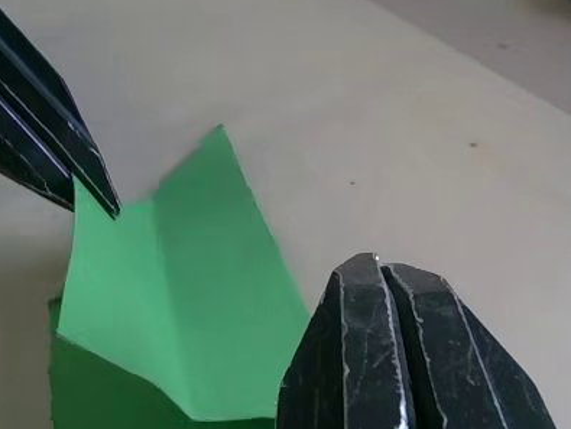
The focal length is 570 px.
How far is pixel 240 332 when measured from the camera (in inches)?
6.71

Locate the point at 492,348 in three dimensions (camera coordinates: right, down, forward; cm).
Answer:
(2.6, 1.7, 6.9)

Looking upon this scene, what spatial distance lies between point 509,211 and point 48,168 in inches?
6.30

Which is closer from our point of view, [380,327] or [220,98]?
[380,327]

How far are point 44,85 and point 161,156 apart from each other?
0.057m

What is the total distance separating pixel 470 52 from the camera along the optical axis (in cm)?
28.3

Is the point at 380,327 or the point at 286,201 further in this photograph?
the point at 286,201

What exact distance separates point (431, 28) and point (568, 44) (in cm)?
7.9

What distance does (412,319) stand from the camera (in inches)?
2.83

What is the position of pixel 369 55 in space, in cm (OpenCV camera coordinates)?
(4.1, -7.8, 27.5)

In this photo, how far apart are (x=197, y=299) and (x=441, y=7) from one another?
228 mm

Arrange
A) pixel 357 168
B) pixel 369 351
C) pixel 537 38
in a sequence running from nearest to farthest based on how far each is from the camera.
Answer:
pixel 369 351 < pixel 357 168 < pixel 537 38

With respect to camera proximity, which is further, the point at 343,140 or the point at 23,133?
the point at 343,140

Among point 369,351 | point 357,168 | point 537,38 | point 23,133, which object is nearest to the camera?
point 369,351

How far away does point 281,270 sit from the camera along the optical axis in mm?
187

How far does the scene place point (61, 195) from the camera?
169mm

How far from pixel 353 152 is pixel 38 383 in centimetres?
13.6

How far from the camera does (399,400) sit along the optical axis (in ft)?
0.196

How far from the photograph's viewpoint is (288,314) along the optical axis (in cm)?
17.5

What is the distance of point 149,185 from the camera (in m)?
0.210

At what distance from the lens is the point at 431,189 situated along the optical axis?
21.7cm

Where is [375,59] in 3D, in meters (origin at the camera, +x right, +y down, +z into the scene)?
(0.044, -0.075, 0.272)

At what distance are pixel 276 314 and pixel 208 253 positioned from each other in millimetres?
33
